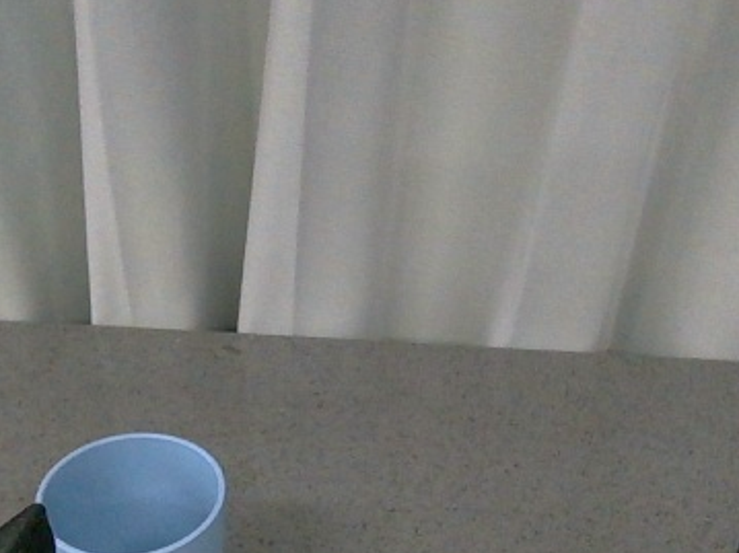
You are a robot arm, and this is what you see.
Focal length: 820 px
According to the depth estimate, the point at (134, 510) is 377 millimetres from the camera.
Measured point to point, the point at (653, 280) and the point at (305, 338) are 276 millimetres apart.
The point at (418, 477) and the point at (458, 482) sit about 24 millimetres from each other.
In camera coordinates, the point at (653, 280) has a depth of 659 millimetres.
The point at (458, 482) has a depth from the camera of 509 millimetres.
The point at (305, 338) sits 663 millimetres from the camera.
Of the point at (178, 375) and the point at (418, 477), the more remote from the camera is the point at (178, 375).
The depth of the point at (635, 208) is 610 millimetres.
